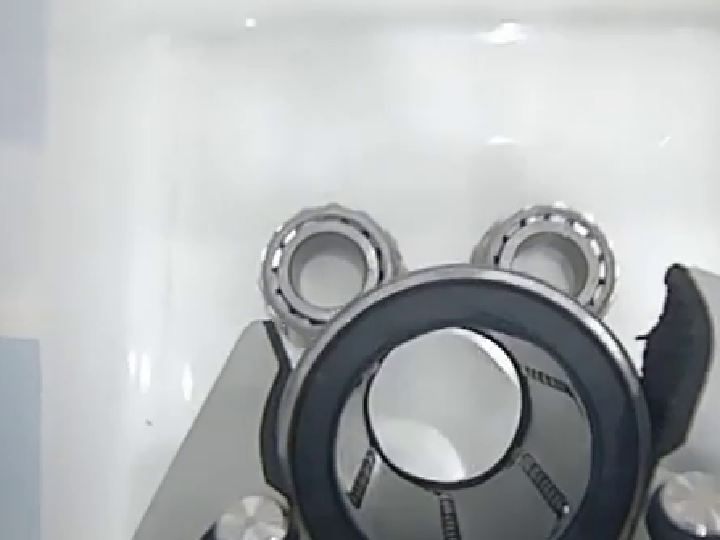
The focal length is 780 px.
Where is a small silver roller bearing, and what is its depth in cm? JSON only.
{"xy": [326, 257], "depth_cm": 19.9}
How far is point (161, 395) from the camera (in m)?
0.204
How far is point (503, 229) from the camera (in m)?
0.197
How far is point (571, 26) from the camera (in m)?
0.218
